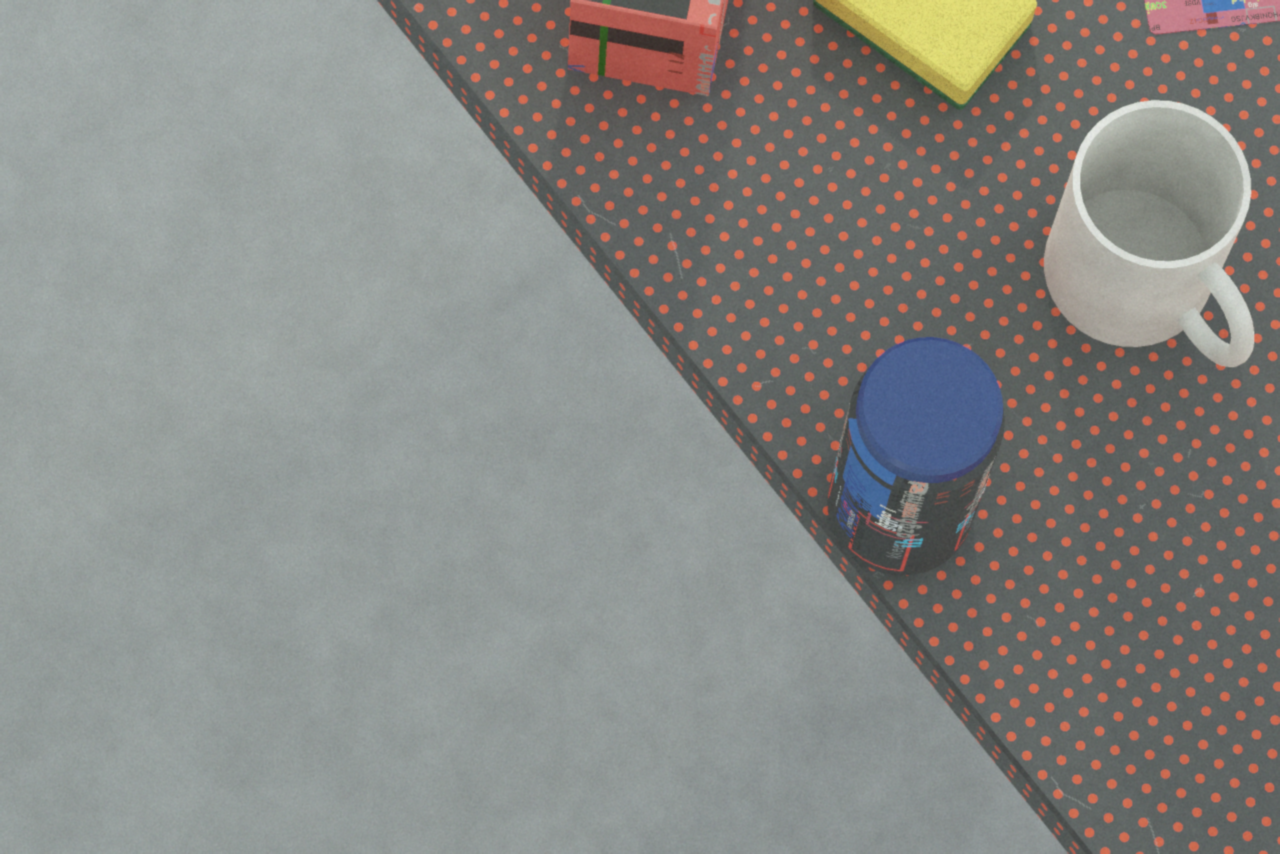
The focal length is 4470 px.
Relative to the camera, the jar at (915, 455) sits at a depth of 1.82 meters.
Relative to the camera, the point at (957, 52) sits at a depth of 2.01 meters.
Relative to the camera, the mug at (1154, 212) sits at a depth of 2.02 meters.
